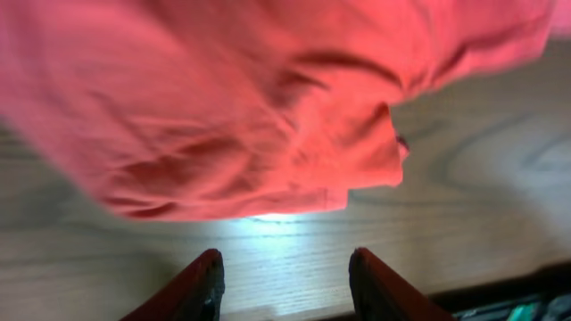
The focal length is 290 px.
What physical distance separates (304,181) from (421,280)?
0.627 ft

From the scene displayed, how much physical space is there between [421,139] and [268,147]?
12.1cm

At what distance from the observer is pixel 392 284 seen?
0.219 ft

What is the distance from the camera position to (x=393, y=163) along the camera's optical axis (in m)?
0.201

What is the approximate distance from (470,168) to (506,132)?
0.134 feet

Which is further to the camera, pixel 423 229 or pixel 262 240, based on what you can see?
pixel 423 229

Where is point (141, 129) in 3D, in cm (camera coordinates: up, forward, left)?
(2.0, 18.3, 9.3)

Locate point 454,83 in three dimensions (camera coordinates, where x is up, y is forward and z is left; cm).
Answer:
(5.8, 21.4, -12.4)

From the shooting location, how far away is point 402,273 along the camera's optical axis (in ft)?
0.954

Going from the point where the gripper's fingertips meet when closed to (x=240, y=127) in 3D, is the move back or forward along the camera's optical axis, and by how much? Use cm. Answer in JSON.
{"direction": "forward", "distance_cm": 10.0}

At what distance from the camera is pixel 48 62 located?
6.24 inches

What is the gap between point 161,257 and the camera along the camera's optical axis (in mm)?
226

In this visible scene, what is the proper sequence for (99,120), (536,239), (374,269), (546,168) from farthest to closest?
(536,239) → (546,168) → (99,120) → (374,269)

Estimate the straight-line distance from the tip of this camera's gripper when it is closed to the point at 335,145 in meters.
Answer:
0.118

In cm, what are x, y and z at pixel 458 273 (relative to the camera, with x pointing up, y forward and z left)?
(-12.1, 30.9, -18.3)

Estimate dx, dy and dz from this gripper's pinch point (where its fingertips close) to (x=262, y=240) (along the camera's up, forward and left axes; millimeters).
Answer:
(-32, 143, 20)

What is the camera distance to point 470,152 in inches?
9.61

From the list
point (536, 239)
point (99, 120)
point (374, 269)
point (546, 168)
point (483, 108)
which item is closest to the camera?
point (374, 269)

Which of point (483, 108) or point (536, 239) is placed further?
point (536, 239)

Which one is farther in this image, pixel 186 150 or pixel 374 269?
pixel 186 150

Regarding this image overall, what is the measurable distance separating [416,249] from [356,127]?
158 mm

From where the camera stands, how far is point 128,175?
19.3cm

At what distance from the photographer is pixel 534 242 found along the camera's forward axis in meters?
0.314

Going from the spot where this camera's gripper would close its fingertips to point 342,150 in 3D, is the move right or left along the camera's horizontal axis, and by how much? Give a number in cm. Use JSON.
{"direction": "right", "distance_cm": 3.8}

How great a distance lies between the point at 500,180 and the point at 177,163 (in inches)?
11.03

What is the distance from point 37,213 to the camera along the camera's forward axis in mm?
192

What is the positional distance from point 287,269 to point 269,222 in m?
0.055
